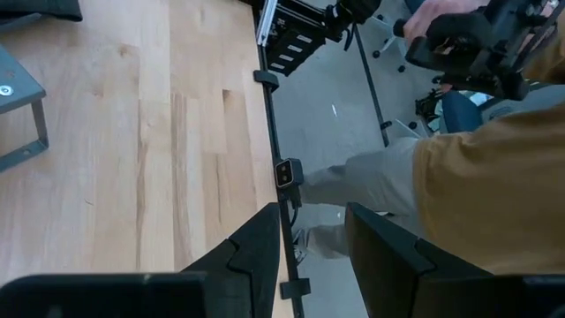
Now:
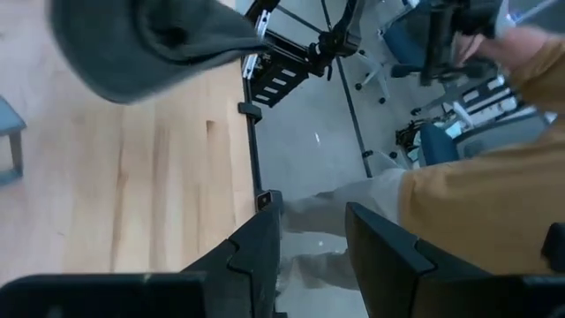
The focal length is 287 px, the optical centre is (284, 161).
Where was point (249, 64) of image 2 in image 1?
[263, 30]
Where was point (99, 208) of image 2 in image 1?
[122, 177]
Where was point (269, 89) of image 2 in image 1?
[285, 57]
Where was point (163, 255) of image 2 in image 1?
[186, 225]
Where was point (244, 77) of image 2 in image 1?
[259, 44]
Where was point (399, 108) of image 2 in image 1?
[419, 76]
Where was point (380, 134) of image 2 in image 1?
[398, 104]
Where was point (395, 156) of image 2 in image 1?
[414, 127]
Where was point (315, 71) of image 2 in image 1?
[332, 35]
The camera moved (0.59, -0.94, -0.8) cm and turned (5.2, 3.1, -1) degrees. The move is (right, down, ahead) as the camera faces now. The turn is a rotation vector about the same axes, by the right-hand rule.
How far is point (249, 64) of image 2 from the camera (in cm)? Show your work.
In image 1: (263, 30)
Lens distortion: small
With the camera's turn undone = (263, 30) rotated by (-5.2, -3.1, 1) degrees = (250, 59)
Shift in y = 59 − 64 = -5 px, too small to triangulate
Depth ≈ 65.8 cm
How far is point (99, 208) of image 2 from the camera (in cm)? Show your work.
In image 1: (122, 177)
Lens distortion: small
With the camera's turn undone = (122, 177) rotated by (-5.2, -3.1, 1) degrees = (99, 201)
Shift in y = 201 − 208 = -7 px, too small to triangulate
Depth ≈ 37.8 cm
